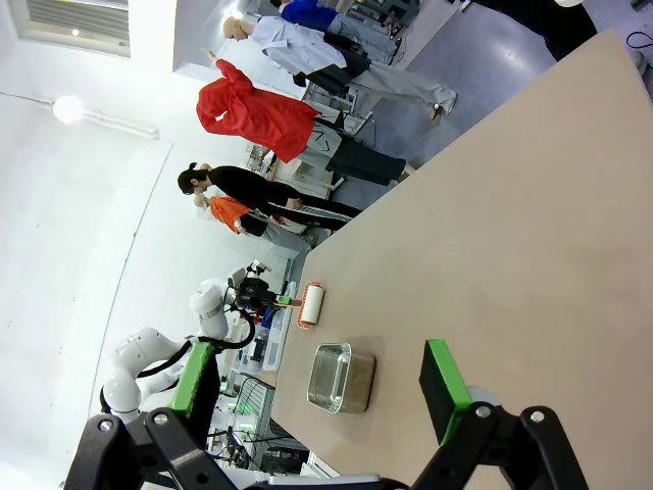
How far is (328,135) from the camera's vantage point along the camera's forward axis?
7.723ft

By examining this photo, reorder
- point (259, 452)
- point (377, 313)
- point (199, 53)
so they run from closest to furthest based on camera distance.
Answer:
1. point (377, 313)
2. point (259, 452)
3. point (199, 53)

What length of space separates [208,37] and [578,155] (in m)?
4.07

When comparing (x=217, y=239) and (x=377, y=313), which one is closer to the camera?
(x=377, y=313)

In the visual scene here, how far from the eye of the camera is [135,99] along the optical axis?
3.33 m

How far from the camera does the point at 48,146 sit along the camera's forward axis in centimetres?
311.1

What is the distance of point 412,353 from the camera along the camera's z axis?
0.54 meters

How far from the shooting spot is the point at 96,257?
10.562ft

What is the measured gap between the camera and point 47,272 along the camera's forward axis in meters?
2.98

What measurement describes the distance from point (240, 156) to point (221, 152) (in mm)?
212

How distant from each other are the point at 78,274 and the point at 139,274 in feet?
2.17

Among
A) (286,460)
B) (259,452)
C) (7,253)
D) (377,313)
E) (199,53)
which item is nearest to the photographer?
(377,313)

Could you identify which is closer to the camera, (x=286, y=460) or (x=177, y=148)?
(x=286, y=460)

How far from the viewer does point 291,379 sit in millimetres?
1056

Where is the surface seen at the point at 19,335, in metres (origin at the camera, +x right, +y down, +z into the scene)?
(-3.099, 0.839, 2.745)

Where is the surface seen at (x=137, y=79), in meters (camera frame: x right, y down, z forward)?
(-1.962, -1.782, 3.192)

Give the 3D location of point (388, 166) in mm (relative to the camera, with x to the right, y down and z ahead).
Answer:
(428, -600, 2551)

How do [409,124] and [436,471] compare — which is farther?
[409,124]

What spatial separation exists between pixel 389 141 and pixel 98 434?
3351 mm

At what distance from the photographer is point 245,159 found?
399.2cm

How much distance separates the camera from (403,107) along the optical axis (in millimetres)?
3113

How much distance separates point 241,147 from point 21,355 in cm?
328.3

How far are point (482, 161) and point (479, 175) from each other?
0.02 metres
